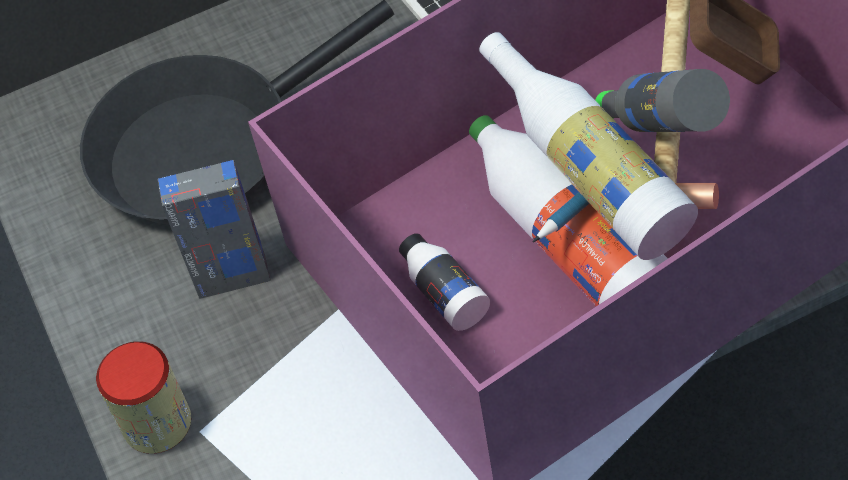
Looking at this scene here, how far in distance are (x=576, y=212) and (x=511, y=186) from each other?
102mm

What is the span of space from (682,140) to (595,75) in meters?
0.139

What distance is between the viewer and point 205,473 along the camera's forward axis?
1752 mm

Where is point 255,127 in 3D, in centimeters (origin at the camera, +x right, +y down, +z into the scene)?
(-17.0, -11.4, 172.2)

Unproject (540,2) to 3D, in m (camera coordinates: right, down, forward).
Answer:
(0.128, -0.261, 1.876)

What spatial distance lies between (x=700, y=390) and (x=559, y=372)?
48.61 inches

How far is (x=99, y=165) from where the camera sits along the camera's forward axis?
197.5 centimetres

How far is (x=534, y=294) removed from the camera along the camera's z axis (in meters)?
1.829

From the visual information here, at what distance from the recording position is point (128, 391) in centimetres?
168.9

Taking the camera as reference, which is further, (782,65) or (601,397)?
(782,65)

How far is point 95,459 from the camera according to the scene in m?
2.824

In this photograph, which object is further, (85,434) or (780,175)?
(85,434)

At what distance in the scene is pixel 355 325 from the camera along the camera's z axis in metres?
1.819

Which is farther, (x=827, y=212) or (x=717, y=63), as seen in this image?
(x=717, y=63)

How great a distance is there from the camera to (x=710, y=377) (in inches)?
109.64

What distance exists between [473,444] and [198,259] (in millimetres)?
379

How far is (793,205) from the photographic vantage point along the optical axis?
5.402ft
